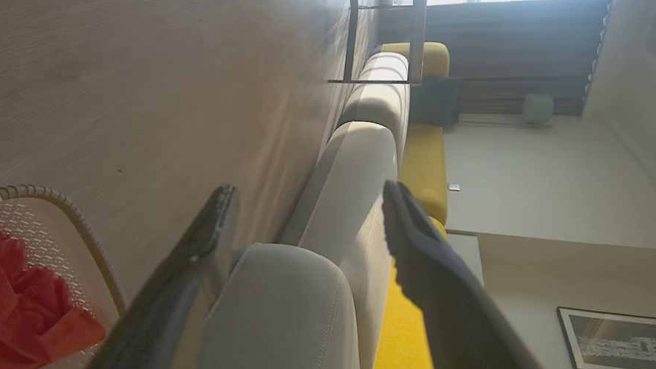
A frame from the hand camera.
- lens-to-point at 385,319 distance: 1.62 m
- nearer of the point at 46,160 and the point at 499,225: The point at 46,160
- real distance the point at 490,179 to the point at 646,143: 1.62 m
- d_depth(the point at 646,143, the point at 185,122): 2.46 m
